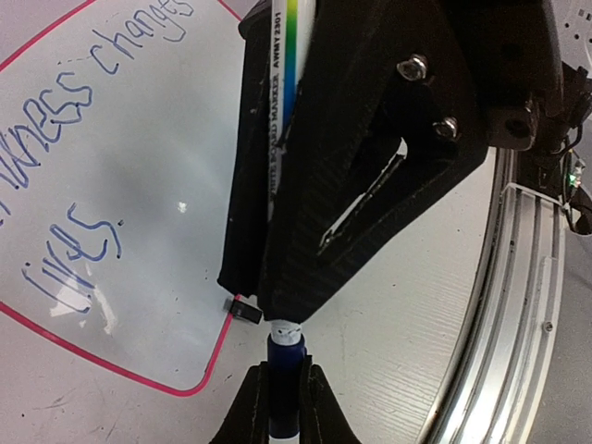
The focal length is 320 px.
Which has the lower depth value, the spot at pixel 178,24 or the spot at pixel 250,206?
spot at pixel 250,206

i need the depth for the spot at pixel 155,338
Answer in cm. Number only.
22.6

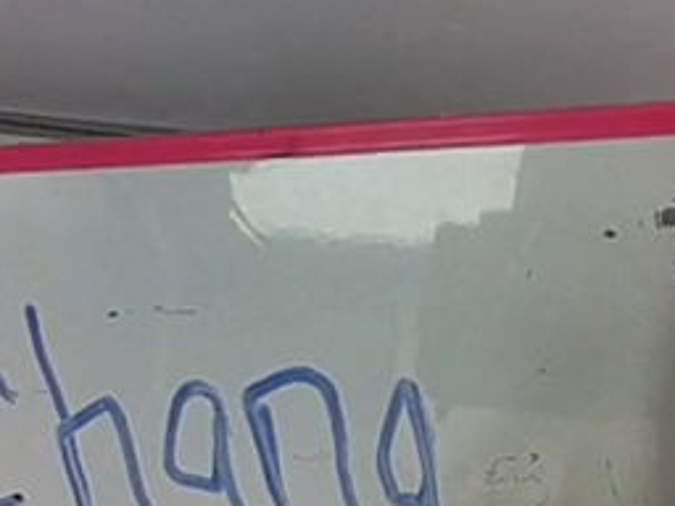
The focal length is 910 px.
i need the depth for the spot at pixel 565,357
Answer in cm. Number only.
17.6

